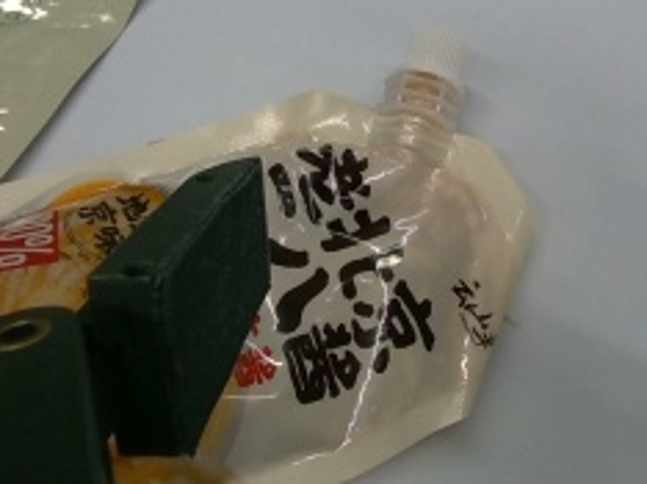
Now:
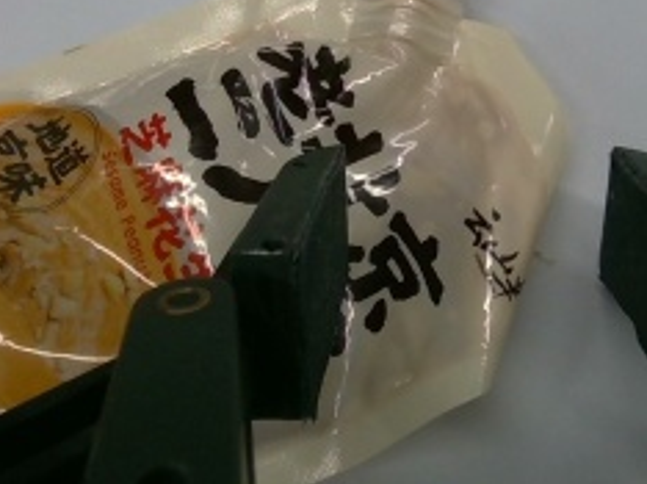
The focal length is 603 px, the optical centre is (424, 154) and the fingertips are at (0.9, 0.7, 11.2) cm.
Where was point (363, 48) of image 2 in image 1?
[378, 152]
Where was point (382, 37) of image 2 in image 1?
[394, 144]
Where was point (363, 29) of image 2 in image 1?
[379, 137]
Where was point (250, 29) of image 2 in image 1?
[291, 133]
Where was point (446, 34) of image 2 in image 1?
[442, 144]
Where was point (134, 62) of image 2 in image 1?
[198, 154]
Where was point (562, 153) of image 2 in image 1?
[529, 240]
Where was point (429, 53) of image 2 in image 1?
[429, 159]
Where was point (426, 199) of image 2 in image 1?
[423, 270]
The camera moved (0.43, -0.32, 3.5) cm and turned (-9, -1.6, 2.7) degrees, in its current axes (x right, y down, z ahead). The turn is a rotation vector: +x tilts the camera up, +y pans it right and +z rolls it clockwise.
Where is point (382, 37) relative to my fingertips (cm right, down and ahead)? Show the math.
In image 1: (394, 144)
Lens distortion: small
Corrected for the turn = (394, 144) rotated by (9, 1.6, -2.7) degrees = (408, 49)
Parallax in x = 408 - 382 = 26 px
Pixels from centre = 408 - 424 = -16 px
Depth = (focal length * move right - pixels from centre * move ahead) / parallax = (603 * 0.43 - (-16) * 3.5) / 26 = (259.29 - (-56)) / 26 = 315.29 / 26 = 12.1 cm
Right of the camera = (x - centre x) * depth / focal length = (382 - 424) * 12.1 / 603 = -0.8 cm
Down from the camera = (y - centre y) * depth / focal length = (37 - 154) * 12.1 / 603 = -2.3 cm
From the fingertips = (right, down, depth) - fingertips = (-0.8, -2.3, 12.1) - (0.9, 0.7, 11.2) = (-1.7, -3.0, 0.9) cm
Between the fingers? no
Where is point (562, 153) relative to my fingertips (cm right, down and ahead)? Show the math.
In image 1: (529, 240)
Lens distortion: small
Corrected for the turn = (529, 240) rotated by (9, 1.6, -2.7) degrees = (547, 140)
Parallax in x = 547 - 562 = -15 px
Pixels from centre = 547 - 424 = 123 px
Depth = (focal length * move right - pixels from centre * move ahead) / parallax = (603 * 0.43 - 123 * 3.5) / (-15) = (259.29 - 430.5) / (-15) = -171.21 / (-15) = 11.4 cm
Right of the camera = (x - centre x) * depth / focal length = (562 - 424) * 11.4 / 603 = 2.6 cm
Down from the camera = (y - centre y) * depth / focal length = (153 - 154) * 11.4 / 603 = 0.0 cm
From the fingertips = (right, down, depth) - fingertips = (2.6, 0.0, 11.4) - (0.9, 0.7, 11.2) = (1.7, -0.7, 0.2) cm
Between the fingers? yes
